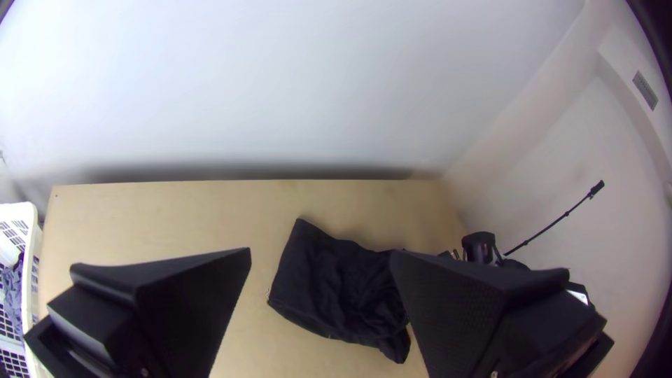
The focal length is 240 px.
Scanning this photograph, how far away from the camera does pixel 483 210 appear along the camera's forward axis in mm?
1704

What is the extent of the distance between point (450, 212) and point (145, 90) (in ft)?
3.192

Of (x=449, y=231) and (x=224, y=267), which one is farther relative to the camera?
(x=449, y=231)

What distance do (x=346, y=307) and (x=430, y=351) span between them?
1.266 feet

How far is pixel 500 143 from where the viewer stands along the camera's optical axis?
3.383 ft

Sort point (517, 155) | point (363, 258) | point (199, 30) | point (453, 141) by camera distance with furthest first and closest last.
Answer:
point (517, 155)
point (453, 141)
point (363, 258)
point (199, 30)

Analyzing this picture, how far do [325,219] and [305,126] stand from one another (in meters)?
0.240

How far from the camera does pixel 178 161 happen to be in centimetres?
54.7

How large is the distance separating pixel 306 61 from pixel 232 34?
0.163 m

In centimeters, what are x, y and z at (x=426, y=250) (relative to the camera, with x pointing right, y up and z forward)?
(30.5, -16.3, 62.5)

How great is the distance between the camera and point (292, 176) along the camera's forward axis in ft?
2.501

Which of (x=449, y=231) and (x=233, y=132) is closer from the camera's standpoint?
(x=233, y=132)

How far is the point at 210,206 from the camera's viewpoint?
1.492 feet

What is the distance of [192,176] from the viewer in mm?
610

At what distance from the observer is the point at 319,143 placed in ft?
2.209

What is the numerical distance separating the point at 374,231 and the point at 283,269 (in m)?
0.265

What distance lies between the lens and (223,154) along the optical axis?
0.588 metres

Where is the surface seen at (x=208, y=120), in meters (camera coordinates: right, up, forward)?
(-0.247, 0.165, 0.486)

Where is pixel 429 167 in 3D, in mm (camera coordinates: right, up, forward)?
(496, 116, 1003)

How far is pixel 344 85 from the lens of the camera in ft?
1.723

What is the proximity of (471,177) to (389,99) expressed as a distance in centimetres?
104.3

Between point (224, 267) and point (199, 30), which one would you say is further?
point (199, 30)

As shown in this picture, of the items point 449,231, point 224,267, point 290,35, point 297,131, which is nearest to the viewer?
point 224,267
